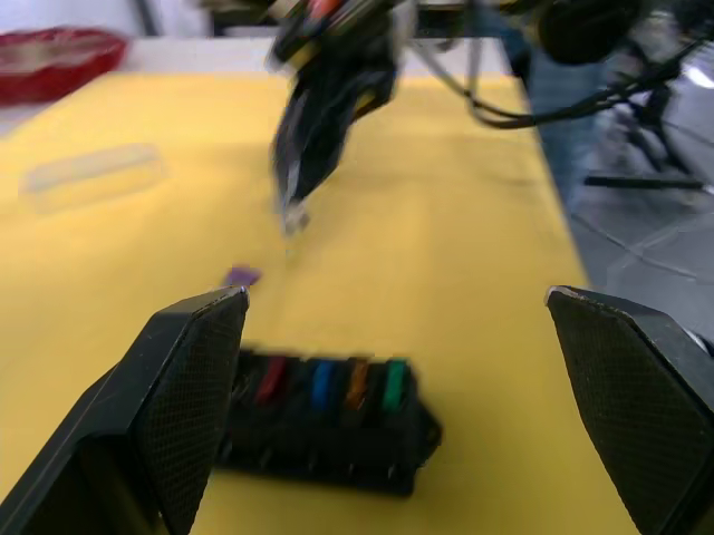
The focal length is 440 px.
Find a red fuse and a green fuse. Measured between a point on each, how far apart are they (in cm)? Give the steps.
Red fuse: at (276, 370), depth: about 17.1 cm
Green fuse: at (397, 367), depth: about 16.8 cm
Gap across the image: about 4.7 cm
Depth gap = 17.1 - 16.8 = 0.3 cm
Total distance = sqrt(gap across the image^2 + depth gap^2) = sqrt(4.7^2 + 0.3^2) = 4.7 cm
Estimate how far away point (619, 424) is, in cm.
7.2
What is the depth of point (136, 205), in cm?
33.7
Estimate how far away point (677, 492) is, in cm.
6.1
